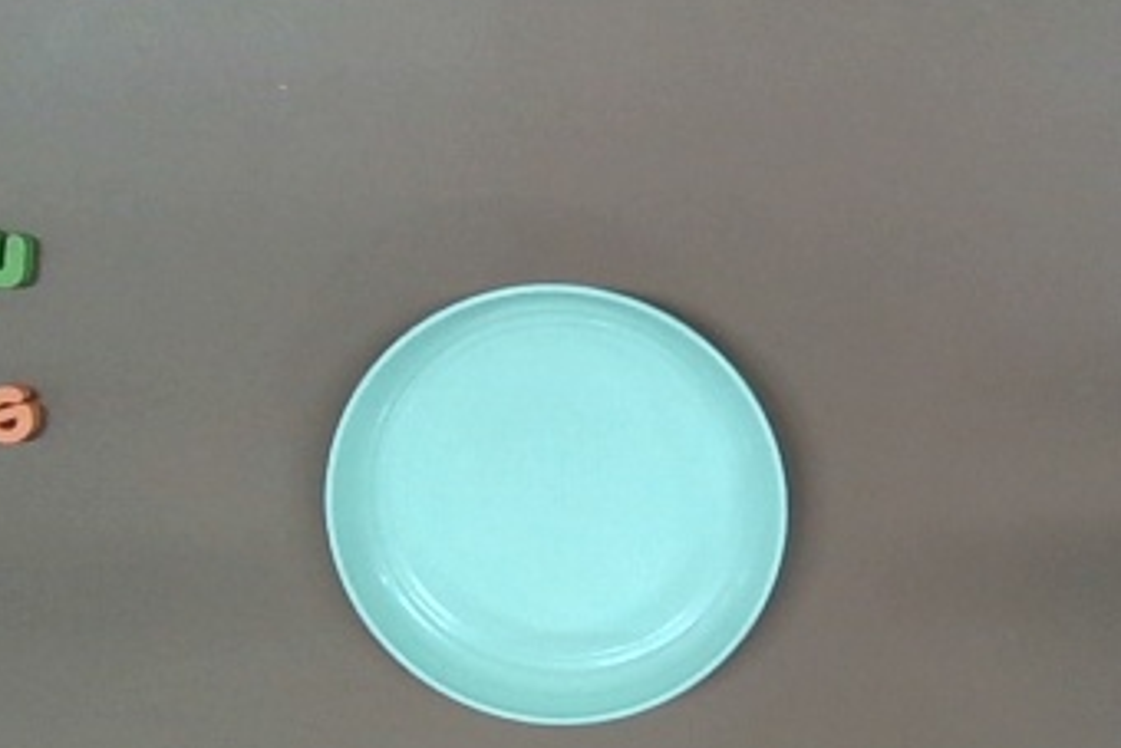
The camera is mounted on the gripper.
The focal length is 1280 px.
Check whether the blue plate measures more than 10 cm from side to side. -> Yes.
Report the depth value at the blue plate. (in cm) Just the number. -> 56.8
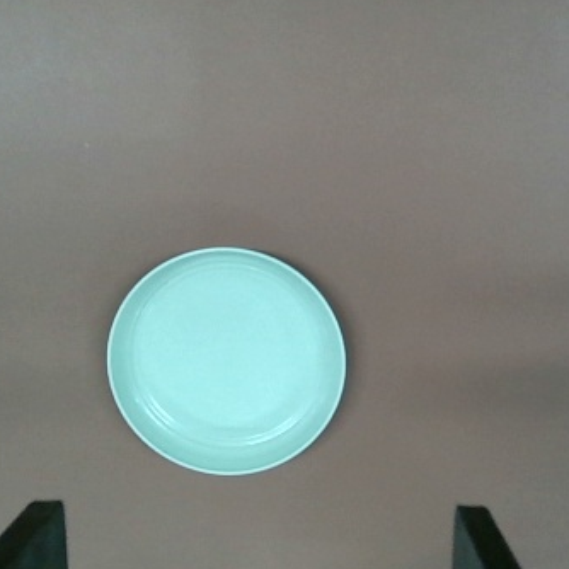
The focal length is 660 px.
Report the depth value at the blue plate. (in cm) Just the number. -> 56.9
